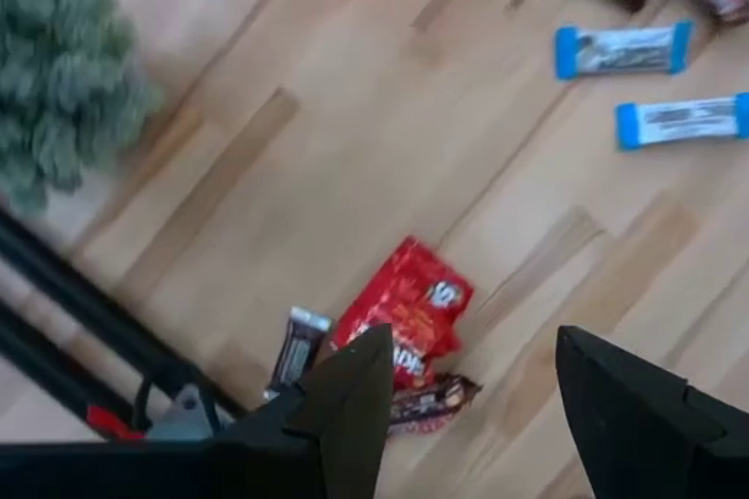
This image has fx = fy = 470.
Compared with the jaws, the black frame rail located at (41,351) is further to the left in the image.
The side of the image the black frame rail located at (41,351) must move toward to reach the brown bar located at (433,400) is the right.
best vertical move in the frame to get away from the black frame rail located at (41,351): up
